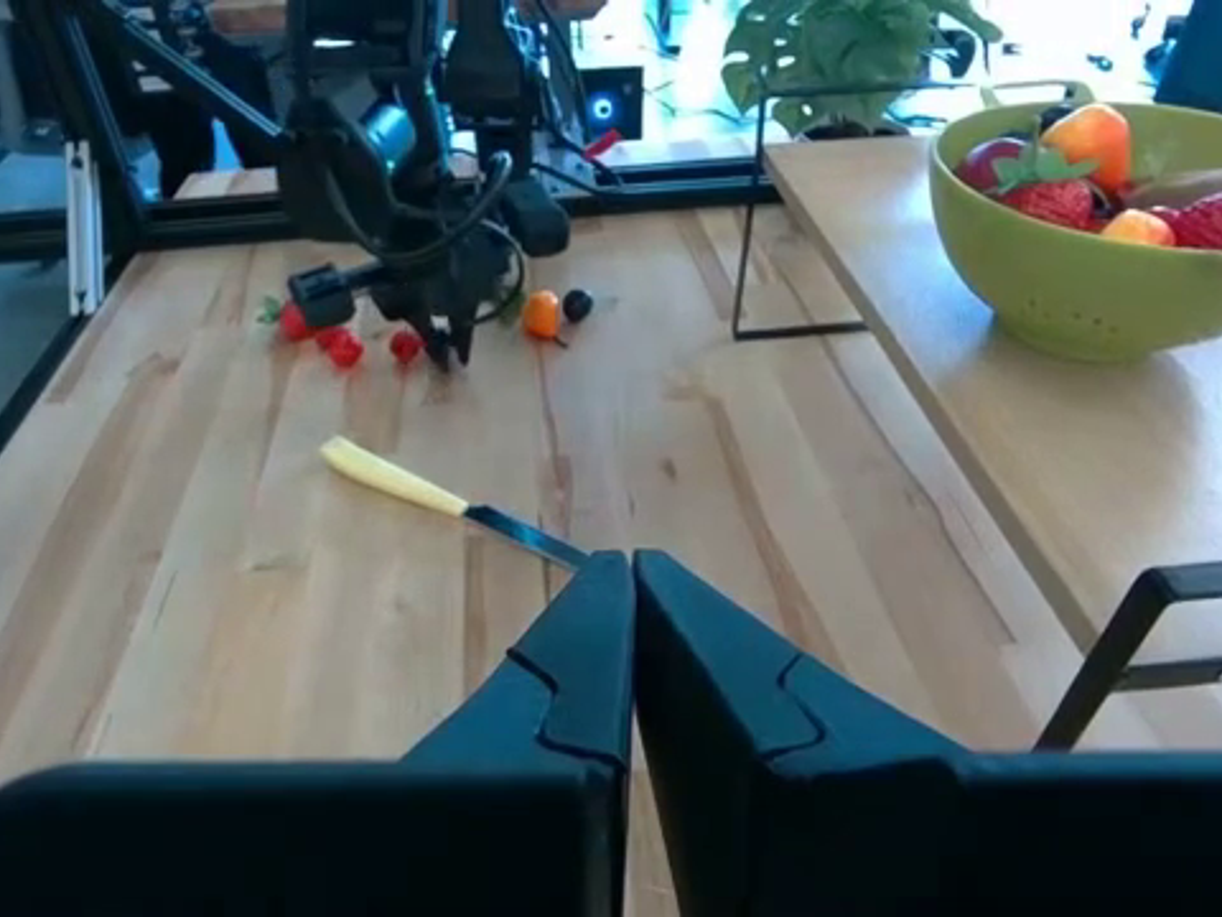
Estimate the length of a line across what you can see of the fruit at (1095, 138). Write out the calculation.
Actual span ≈ 3.1 cm
Edge pixels: (1065, 115), (1128, 164)
Apparent span = √((1128 − 1065)² + (164 − 115)²) = 80 px
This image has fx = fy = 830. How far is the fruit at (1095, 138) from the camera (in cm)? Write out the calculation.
Depth = focal length × actual span / apparent span = 830 × 3.1 / 80 = 32.2 cm
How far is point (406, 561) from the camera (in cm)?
46.6
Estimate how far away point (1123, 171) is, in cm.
32.1
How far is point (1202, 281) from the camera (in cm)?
26.3
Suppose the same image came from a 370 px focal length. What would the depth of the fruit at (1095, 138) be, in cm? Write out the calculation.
Depth = focal length × actual span / apparent span = 370 × 3.1 / 80 = 14.3 cm
